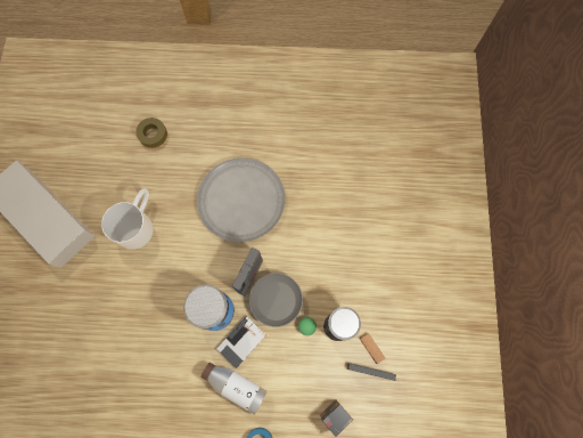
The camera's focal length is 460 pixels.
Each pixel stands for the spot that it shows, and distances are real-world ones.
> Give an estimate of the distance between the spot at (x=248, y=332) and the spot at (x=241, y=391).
10.7 cm
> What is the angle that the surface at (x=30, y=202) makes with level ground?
0 deg
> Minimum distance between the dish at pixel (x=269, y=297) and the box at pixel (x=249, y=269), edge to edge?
0.9 cm
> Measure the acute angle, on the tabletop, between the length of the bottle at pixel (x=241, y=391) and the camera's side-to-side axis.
29 deg
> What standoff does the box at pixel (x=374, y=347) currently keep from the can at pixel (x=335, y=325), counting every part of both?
2.0 cm
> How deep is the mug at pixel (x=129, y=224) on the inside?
6.3 cm
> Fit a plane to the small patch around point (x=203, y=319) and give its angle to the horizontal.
2 deg
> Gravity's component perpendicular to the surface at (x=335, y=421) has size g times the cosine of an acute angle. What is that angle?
0 deg
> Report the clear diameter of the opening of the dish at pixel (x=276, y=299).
9.8 cm
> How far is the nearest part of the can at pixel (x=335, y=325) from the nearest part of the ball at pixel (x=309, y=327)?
1.4 cm
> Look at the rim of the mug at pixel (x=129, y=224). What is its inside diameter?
7.6 cm
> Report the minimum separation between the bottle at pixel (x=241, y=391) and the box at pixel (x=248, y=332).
0.8 cm
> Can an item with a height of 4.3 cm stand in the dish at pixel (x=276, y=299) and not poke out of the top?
No
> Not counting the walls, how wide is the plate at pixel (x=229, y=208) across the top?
17.7 cm
